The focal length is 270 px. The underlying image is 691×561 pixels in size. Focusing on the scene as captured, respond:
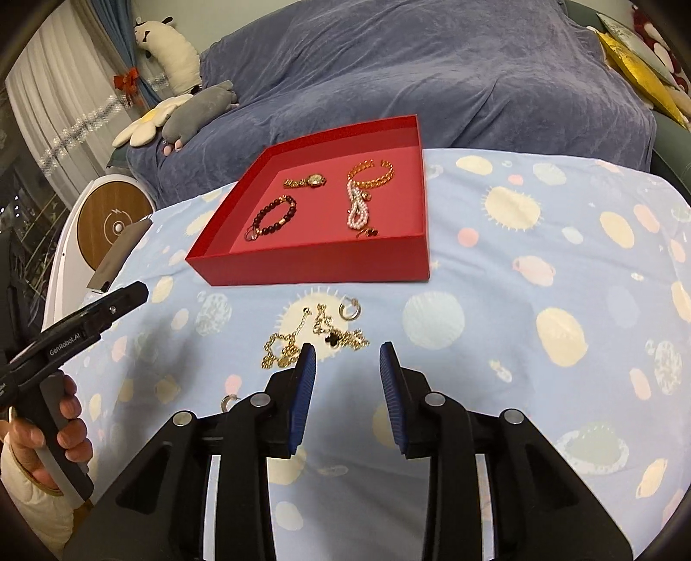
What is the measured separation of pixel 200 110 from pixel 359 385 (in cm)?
132.6

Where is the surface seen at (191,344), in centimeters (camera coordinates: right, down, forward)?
(-16.1, 6.6, 23.8)

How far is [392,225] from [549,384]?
196 mm

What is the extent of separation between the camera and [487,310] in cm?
17.5

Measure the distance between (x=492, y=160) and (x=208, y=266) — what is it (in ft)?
1.179

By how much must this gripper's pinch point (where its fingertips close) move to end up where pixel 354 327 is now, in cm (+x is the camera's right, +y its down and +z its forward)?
(0.6, -0.1, 7.3)

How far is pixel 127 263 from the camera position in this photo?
0.423m

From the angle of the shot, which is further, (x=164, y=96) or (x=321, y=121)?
(x=164, y=96)

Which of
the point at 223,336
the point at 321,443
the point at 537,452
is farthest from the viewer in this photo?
the point at 223,336

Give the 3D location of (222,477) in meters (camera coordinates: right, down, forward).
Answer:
(-0.029, 0.046, 0.045)

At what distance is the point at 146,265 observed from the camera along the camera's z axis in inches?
14.92

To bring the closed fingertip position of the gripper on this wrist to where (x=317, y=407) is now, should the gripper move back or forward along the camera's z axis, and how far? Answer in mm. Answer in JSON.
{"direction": "forward", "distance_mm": 41}

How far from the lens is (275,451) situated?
6.4 centimetres

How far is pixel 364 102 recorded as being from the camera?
63.7 centimetres

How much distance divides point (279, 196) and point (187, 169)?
87.3 centimetres

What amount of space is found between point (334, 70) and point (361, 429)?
1.171m

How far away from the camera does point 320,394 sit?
0.176 m

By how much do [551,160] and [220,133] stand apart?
40.49 inches

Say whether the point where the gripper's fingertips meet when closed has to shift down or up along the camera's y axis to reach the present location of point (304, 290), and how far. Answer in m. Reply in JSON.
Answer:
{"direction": "up", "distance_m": 0.028}

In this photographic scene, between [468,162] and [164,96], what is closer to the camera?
[468,162]

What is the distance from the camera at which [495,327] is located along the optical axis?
16.6cm

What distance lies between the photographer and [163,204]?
41.59 inches

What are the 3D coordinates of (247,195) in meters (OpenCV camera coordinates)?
(-0.138, -0.119, 0.342)

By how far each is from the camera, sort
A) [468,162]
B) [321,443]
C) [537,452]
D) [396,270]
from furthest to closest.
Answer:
[468,162] → [396,270] → [321,443] → [537,452]

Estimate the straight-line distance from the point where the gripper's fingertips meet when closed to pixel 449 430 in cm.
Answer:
7.2

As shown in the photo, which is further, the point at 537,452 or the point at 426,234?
the point at 426,234

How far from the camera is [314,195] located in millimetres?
329
